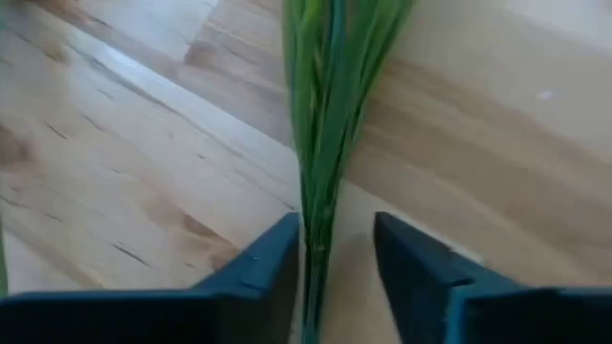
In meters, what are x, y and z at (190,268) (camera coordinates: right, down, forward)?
(-0.049, 0.038, 0.124)

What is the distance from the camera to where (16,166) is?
0.464ft

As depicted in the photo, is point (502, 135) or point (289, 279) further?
point (502, 135)

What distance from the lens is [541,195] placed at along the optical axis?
0.108 meters

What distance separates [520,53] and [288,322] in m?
0.123

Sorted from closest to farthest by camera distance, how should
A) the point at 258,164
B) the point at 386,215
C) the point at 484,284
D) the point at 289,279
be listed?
the point at 484,284, the point at 289,279, the point at 386,215, the point at 258,164

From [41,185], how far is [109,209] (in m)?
0.037

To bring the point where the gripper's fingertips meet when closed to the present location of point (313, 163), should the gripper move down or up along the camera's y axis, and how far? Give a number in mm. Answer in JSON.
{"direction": "up", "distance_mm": 22}

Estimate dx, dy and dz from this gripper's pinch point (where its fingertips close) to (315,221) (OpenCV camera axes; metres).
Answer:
(-0.010, -0.002, 0.001)

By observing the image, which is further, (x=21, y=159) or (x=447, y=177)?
(x=21, y=159)

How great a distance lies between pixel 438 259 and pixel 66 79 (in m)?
0.172

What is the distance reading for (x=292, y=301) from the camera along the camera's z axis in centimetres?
8.7

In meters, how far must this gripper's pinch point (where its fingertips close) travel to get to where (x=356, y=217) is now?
0.010

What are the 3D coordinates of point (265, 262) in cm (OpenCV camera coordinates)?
(-1.0, 2.0, 6.9)

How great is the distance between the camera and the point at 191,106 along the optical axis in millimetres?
132

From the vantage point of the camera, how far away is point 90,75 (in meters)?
0.141

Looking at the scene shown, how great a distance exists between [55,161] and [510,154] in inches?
7.46

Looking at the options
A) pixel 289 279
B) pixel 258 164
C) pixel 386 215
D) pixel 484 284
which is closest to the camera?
pixel 484 284

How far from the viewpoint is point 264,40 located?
13.0 centimetres

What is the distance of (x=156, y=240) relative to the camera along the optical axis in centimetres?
12.8

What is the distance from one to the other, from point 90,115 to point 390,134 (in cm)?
13.2

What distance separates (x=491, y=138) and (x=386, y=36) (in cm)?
5.4

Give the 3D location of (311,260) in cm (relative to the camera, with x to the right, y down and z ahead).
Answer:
(0.0, 3.1, 11.1)

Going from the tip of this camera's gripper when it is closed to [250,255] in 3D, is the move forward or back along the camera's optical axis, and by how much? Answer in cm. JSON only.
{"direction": "back", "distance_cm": 3.7}

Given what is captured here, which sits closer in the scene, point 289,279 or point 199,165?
point 289,279

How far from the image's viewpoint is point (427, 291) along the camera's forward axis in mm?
68

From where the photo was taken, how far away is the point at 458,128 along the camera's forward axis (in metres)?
0.115
